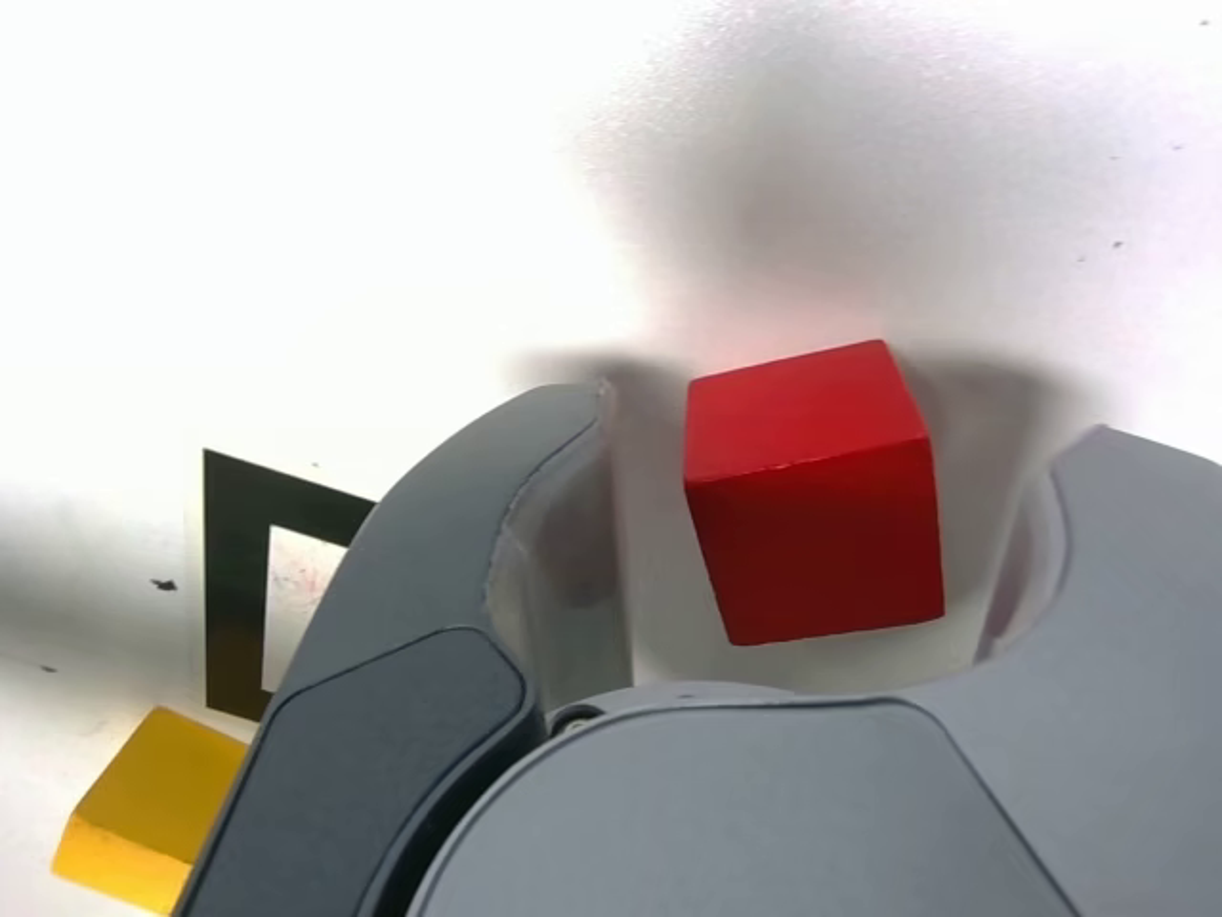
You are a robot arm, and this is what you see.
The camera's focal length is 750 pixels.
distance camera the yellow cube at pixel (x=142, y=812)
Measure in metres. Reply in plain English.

0.221 m from the camera.

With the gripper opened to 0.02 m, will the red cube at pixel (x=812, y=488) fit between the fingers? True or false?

false

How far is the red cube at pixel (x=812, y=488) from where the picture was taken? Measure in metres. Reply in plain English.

That's 0.124 m.

